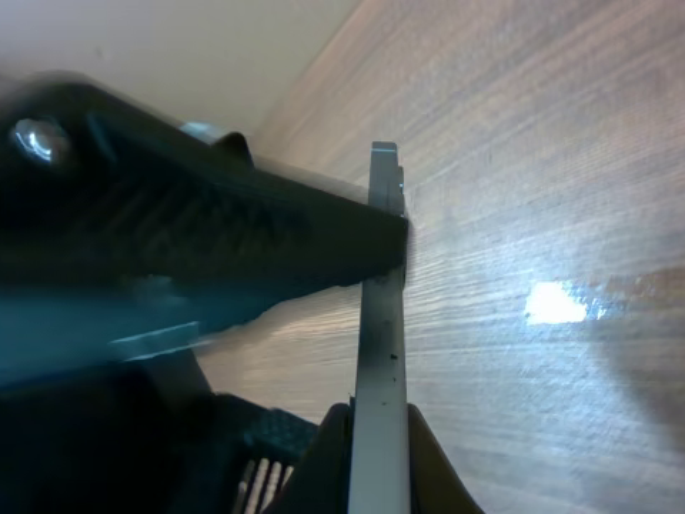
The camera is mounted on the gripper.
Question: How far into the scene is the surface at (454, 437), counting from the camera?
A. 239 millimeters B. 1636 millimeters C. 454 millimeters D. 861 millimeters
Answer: A

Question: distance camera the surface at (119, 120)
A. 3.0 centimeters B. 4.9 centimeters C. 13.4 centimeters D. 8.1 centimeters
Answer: D

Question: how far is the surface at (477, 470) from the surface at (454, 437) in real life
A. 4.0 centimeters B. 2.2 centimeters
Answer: B

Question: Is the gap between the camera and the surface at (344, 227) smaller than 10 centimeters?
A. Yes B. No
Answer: A

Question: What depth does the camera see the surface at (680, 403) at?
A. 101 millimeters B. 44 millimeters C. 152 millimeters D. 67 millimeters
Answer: C

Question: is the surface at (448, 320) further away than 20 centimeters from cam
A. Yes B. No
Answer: A

